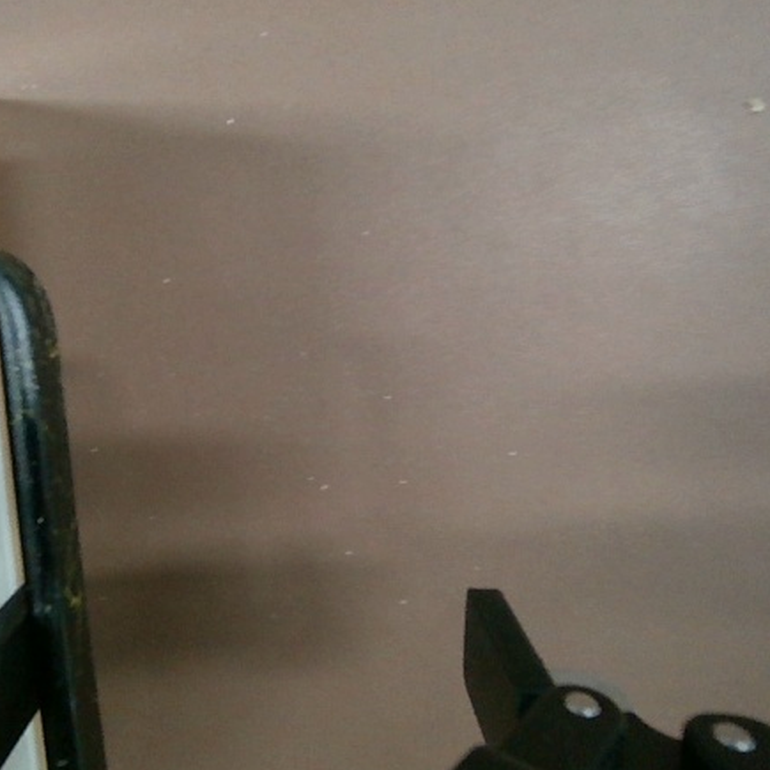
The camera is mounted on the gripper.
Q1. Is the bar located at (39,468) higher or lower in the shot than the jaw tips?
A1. Higher.

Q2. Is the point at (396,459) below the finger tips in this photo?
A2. No.

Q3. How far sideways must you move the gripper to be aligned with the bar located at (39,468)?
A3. 0.038 m to the left.

